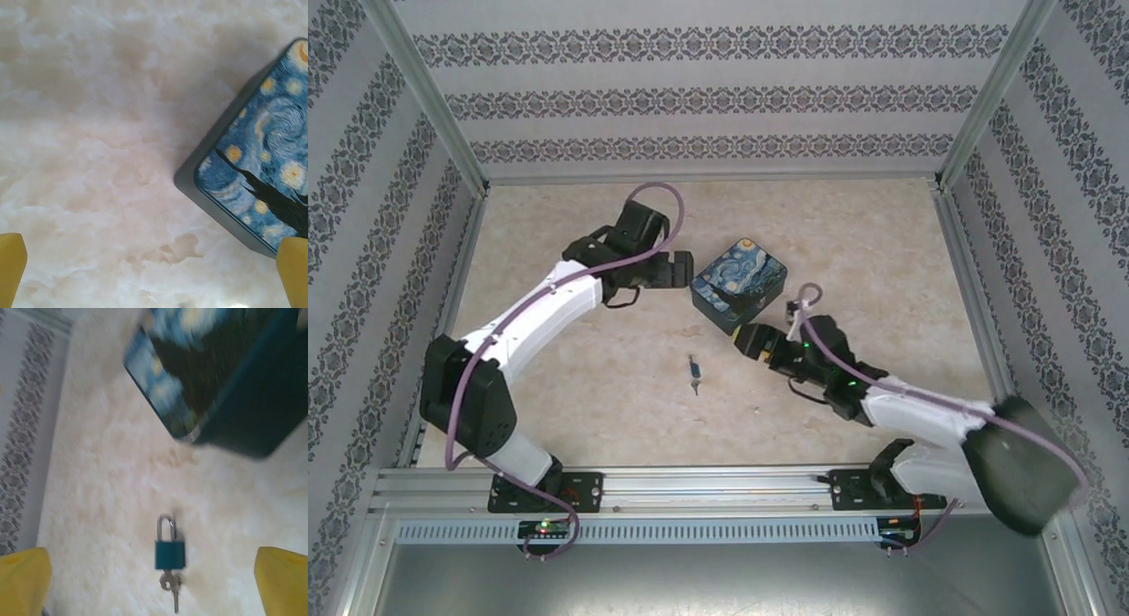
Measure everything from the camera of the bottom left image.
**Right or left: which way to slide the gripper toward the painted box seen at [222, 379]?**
right

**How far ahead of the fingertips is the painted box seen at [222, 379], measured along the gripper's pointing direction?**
6 cm

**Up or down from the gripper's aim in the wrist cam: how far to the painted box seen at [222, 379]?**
6 cm up

